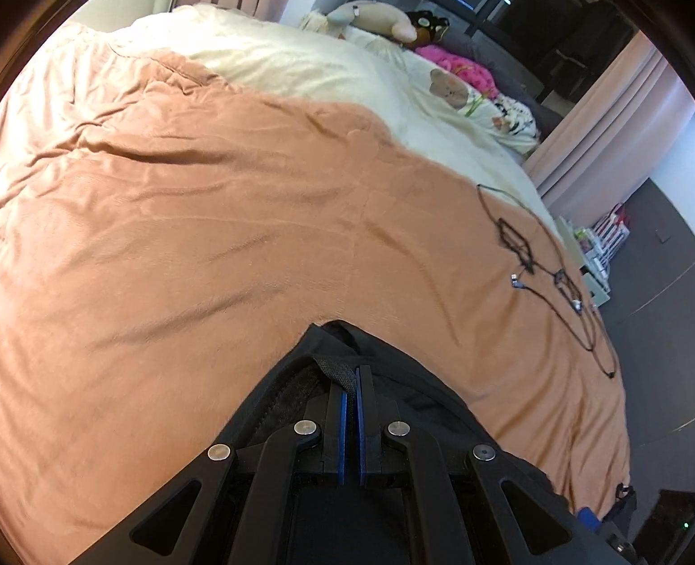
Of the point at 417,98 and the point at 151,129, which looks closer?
the point at 151,129

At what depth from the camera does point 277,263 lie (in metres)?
0.205

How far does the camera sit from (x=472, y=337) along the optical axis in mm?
250

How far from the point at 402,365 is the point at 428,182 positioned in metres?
0.295

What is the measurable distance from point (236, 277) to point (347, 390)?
0.417 ft

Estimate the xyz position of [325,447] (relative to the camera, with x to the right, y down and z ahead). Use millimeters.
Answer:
(-6, 47, 68)

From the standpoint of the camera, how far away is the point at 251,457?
62 mm

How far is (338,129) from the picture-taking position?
342 mm

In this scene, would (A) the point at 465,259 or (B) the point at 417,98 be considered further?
(B) the point at 417,98

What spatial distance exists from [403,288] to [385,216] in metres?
0.084

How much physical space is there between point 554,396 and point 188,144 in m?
0.523

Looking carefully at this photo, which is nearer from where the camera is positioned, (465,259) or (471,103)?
(465,259)

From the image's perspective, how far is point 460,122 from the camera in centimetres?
74.0

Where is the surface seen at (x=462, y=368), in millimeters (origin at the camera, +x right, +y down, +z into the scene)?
(105, 78, 227)

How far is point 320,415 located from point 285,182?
22.6 centimetres

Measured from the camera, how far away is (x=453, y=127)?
0.728 metres

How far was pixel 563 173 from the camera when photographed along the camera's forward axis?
0.905m

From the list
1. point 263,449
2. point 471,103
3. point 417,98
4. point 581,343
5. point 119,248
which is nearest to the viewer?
point 263,449

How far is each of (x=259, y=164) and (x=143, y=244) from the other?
0.464 ft

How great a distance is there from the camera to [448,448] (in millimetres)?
65

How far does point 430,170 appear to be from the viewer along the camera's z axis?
1.360ft

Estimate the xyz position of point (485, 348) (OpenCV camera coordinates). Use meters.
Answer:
(0.141, 0.066, 0.249)

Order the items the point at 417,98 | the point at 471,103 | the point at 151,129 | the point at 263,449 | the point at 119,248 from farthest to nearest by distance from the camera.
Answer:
the point at 471,103, the point at 417,98, the point at 151,129, the point at 119,248, the point at 263,449
